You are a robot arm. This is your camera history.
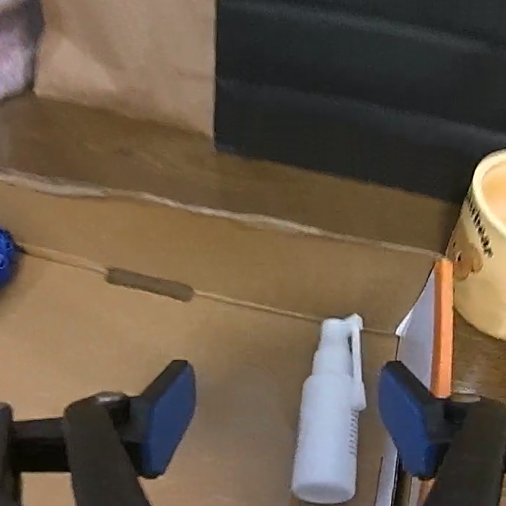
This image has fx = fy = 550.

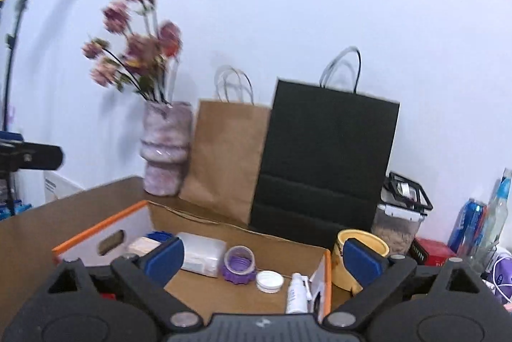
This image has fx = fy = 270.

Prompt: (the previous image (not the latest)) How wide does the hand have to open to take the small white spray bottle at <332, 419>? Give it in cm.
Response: 2.8

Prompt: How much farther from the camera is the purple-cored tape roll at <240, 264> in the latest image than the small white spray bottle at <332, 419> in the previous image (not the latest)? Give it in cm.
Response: 16.0

